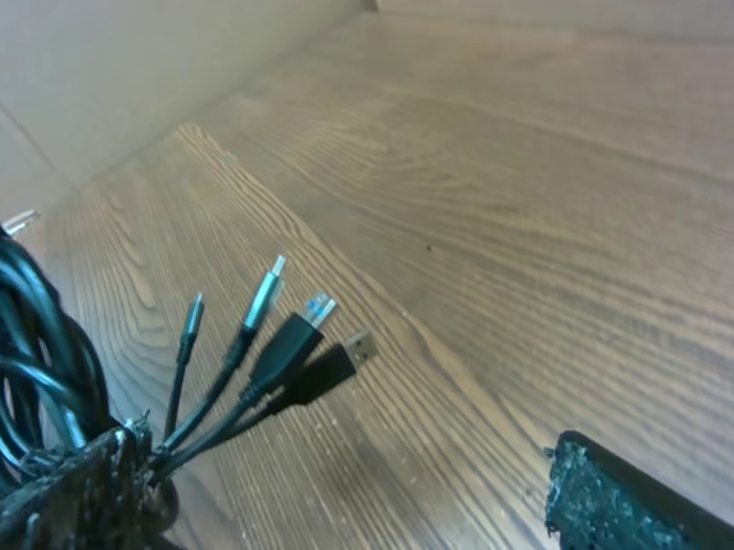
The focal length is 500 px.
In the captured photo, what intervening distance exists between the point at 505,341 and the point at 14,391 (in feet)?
0.817

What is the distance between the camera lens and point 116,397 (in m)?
0.401

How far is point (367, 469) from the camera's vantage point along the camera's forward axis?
0.914 feet

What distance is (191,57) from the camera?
825 mm

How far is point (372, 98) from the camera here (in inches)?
24.69

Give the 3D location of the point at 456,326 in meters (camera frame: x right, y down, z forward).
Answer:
(0.058, 0.033, 0.326)

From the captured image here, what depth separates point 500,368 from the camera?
29.2 centimetres

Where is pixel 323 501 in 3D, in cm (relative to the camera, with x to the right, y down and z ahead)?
(-2.4, 12.6, 27.5)

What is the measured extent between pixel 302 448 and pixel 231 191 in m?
0.372

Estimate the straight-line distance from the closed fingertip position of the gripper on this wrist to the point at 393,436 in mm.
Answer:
202

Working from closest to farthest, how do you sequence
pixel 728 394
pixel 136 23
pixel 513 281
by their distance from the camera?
pixel 728 394 < pixel 513 281 < pixel 136 23

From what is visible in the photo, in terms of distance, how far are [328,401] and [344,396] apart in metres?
0.012

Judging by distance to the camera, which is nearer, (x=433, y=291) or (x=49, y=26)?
(x=433, y=291)

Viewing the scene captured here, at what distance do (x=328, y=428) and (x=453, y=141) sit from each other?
307mm

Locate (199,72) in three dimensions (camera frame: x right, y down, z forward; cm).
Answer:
(-28.8, -34.8, 84.1)

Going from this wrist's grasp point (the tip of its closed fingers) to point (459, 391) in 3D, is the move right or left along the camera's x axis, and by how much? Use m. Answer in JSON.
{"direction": "right", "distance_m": 0.056}

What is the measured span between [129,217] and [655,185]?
60.0 centimetres

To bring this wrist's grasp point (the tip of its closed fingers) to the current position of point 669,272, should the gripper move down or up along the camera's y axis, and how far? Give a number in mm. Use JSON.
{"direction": "up", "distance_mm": 36}

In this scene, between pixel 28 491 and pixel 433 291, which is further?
pixel 433 291

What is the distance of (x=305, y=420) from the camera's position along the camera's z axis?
31.7cm

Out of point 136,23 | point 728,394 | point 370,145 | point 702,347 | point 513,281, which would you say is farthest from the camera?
point 136,23

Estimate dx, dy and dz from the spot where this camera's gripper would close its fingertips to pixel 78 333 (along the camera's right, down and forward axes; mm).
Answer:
(-91, -15, 63)

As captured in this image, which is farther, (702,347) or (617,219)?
(617,219)

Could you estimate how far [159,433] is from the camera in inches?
14.05

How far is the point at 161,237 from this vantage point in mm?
573

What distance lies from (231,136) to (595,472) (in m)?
0.717

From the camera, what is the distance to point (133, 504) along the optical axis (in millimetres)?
84
